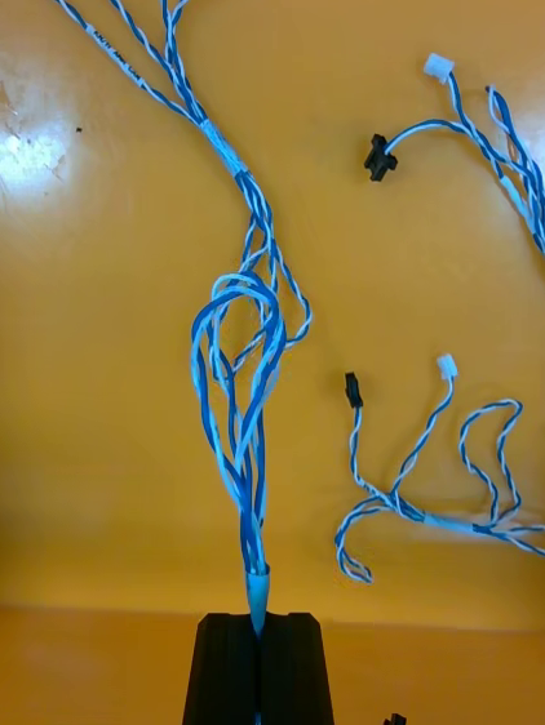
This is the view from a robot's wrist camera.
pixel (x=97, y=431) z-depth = 20.1 cm
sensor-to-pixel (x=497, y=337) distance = 19.0 cm
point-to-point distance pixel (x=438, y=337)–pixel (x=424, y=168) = 5.9 cm
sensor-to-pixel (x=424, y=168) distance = 17.4 cm
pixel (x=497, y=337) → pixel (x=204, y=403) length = 11.2 cm
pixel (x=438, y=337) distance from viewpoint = 19.0 cm
